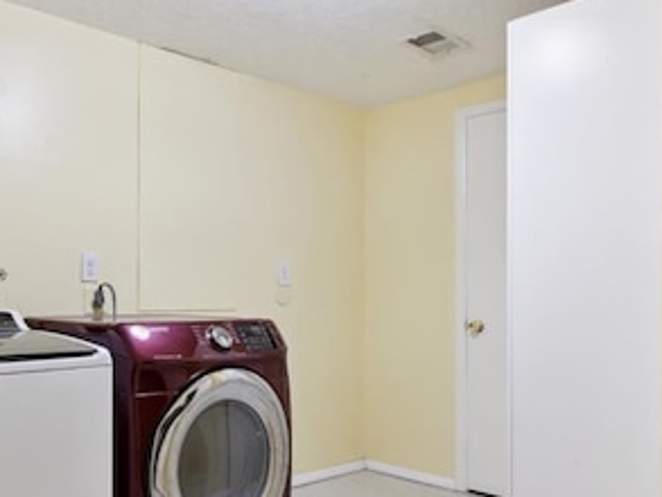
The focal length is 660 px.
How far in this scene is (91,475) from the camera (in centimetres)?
144

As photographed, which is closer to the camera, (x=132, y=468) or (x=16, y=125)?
(x=132, y=468)

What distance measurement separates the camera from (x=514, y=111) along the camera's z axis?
7.55 ft

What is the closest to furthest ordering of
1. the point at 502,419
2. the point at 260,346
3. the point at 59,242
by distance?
the point at 260,346 → the point at 59,242 → the point at 502,419

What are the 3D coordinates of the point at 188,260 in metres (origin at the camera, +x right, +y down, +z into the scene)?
(-0.65, 0.06, 2.91)

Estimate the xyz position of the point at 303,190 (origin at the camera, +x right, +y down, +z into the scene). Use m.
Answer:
(-0.16, -0.29, 3.51)

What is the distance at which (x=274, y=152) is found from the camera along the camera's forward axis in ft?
11.0

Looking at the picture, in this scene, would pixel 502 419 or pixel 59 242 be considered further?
pixel 502 419

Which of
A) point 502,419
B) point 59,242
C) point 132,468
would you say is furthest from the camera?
point 502,419

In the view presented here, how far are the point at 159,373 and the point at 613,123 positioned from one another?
58.1 inches

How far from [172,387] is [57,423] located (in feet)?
1.23

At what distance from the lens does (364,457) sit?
147 inches

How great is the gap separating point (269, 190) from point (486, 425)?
5.14 ft

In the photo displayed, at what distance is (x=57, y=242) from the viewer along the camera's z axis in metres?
2.38

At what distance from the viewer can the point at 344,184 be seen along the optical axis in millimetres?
3764

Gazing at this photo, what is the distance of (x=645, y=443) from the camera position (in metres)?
2.00

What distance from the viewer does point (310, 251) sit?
3.52 meters

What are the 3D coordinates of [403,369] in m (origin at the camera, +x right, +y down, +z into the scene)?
(0.37, 0.66, 3.64)

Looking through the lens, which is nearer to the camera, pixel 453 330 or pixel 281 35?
pixel 281 35

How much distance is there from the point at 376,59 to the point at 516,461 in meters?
1.82

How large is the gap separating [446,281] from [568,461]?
4.88 ft

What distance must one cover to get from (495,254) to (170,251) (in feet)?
5.15

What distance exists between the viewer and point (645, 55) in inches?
81.4
